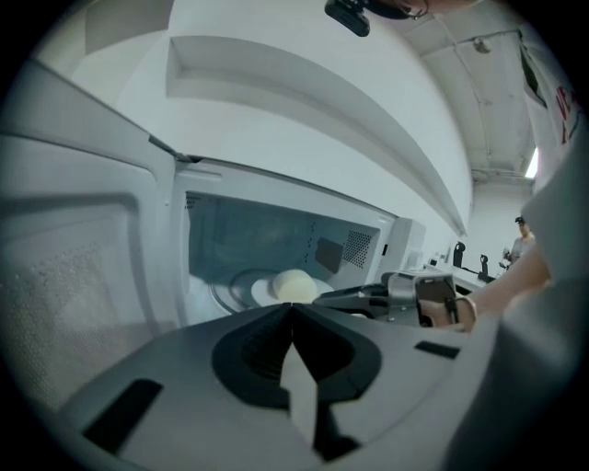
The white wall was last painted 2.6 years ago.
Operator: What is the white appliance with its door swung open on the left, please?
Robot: It is a microwave oven.
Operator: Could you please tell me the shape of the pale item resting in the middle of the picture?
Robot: It has a rounded, dome-like shape.
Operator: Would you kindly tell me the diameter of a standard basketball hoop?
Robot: A standard basketball hoop is 18 inches, or about 46 centimetres, in diameter.
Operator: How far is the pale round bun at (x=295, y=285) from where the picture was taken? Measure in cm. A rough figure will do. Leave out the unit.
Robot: 22
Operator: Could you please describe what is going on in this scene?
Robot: An open white microwave has a pale, rounded food item on a plate inside it, with a dark gripper reaching in from the right. A hand and forearm are visible near that gripper, and the camera's own gripper fills the bottom of the view. Another person wearing a dark cap is in the background of the white room.
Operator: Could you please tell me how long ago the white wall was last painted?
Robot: The white wall was last painted 2.6 years ago.
